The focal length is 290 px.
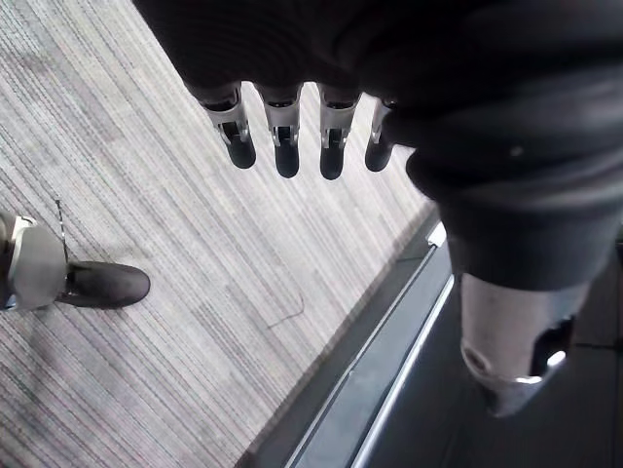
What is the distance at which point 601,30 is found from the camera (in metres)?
0.04

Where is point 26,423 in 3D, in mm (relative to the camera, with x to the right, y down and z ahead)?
(-384, 237, 380)

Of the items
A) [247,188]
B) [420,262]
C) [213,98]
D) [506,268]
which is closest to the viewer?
[506,268]

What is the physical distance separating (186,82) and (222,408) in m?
0.56

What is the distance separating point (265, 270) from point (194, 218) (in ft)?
0.56

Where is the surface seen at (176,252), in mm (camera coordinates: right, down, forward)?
(-254, 17, 526)

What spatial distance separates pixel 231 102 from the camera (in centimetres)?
12.0

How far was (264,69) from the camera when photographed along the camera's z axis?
8.3 centimetres

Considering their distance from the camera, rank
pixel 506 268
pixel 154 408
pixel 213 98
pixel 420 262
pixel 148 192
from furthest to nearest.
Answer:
pixel 420 262 → pixel 148 192 → pixel 154 408 → pixel 213 98 → pixel 506 268

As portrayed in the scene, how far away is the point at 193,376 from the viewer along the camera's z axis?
0.51 meters

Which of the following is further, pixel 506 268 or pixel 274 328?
pixel 274 328

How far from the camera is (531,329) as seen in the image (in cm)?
7.3

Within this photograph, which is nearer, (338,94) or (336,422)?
(338,94)

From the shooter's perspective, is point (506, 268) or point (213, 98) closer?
point (506, 268)

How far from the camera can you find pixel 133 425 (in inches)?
17.62

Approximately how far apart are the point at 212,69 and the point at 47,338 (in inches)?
20.07

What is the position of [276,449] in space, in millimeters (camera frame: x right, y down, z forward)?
(-71, 342, 491)

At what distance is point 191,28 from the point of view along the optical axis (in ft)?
0.24

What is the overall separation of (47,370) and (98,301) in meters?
0.11

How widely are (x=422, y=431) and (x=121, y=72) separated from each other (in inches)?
33.79

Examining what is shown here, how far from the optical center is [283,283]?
0.64 m

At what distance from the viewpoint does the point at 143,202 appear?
20.03 inches

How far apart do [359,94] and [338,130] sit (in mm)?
31
